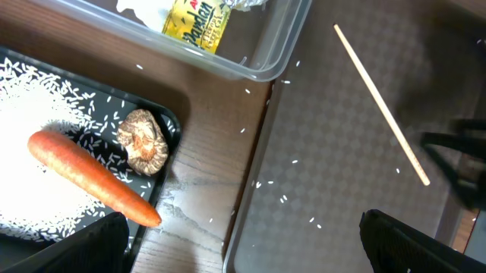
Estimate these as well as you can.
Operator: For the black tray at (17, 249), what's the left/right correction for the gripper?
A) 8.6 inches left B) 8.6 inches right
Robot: A
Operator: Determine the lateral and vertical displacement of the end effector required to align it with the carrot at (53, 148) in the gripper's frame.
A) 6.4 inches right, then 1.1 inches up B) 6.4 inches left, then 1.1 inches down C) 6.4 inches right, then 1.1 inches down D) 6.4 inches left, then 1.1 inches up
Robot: B
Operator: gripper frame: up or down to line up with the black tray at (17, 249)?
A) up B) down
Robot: B
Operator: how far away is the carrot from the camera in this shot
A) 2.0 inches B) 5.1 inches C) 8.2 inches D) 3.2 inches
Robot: C
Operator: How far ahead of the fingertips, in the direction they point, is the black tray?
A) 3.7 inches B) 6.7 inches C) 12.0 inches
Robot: A
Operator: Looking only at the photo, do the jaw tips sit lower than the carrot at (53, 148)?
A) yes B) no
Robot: A
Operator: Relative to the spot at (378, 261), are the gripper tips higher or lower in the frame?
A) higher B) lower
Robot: A
